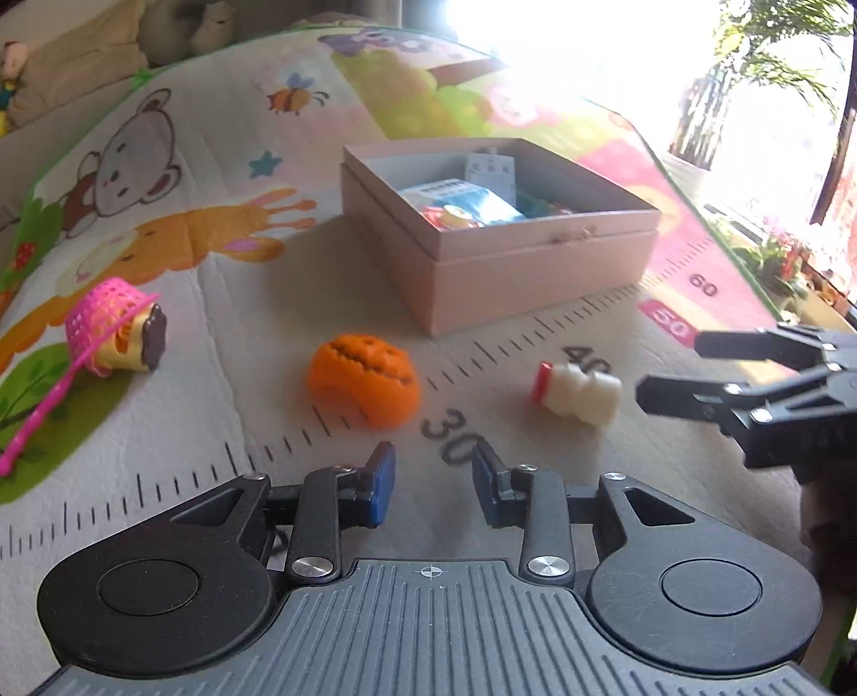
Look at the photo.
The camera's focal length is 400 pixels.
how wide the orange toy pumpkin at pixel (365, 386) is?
56mm
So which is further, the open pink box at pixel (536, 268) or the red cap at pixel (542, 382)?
The open pink box
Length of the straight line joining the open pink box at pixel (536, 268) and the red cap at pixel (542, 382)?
78mm
